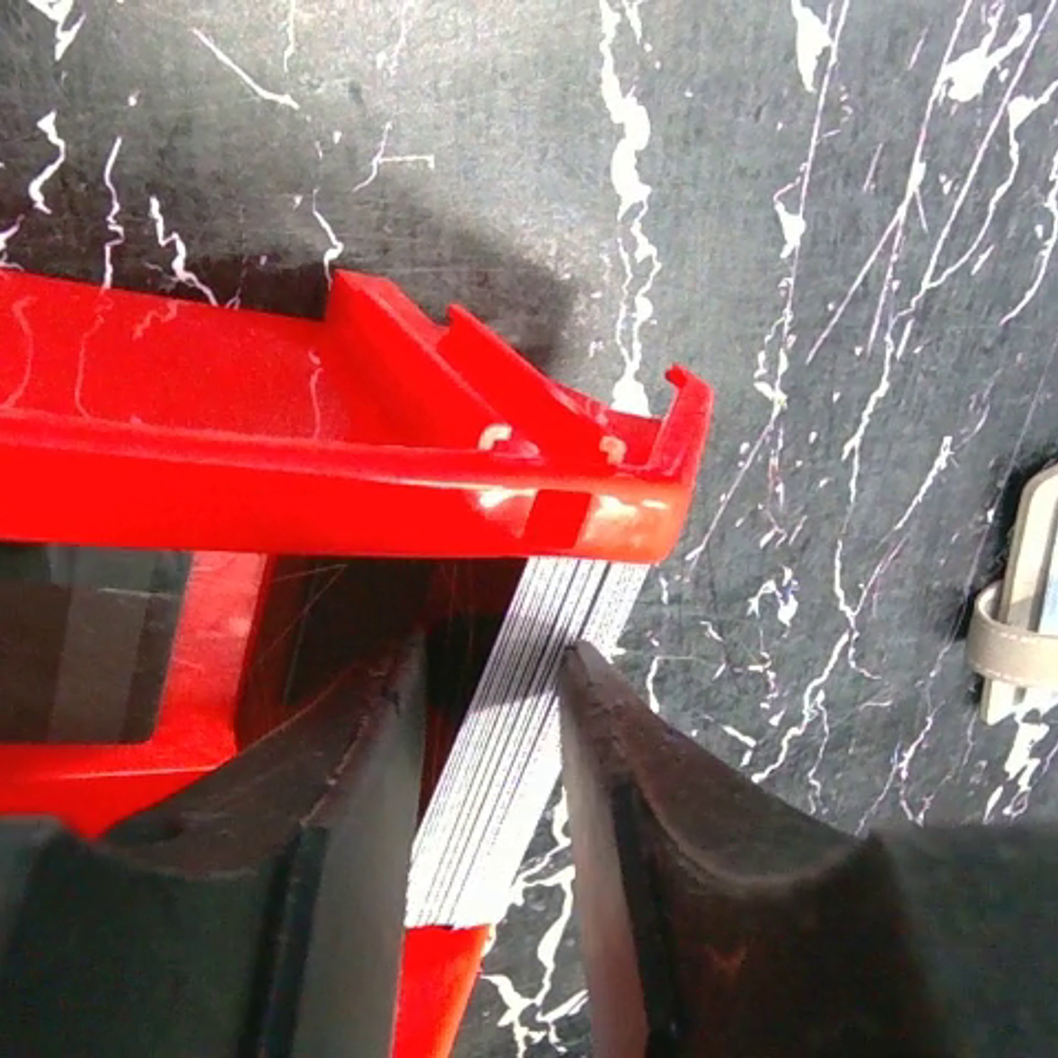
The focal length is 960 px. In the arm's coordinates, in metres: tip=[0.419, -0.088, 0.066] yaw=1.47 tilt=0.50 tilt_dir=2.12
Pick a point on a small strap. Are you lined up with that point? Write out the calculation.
Small strap: pixel (1017, 655)
Going straight down, the gripper lands at: (487, 651)
Offset right in the image ≈ 0.179 m
Offset up in the image ≈ -0.083 m
Image right, in the arm's axes = (cos(yaw), sin(yaw)) = (cos(1.47), sin(1.47)) = (0.101, 0.995)
Image up, in the arm's axes = (-sin(yaw), cos(yaw)) = (-0.995, 0.101)
Move = offset right · image right + offset up · image up = 0.179 · (0.101, 0.995) + (-0.083) · (-0.995, 0.101) = (0.101, 0.170) m
Goal = tip + move = (0.419, -0.088) + (0.101, 0.170) = (0.520, 0.082) m
Length of the move = √(0.101² + 0.170²) = 0.198 m
Lined up (within 0.02 m)? 0.198 ≥ 0.02, so no
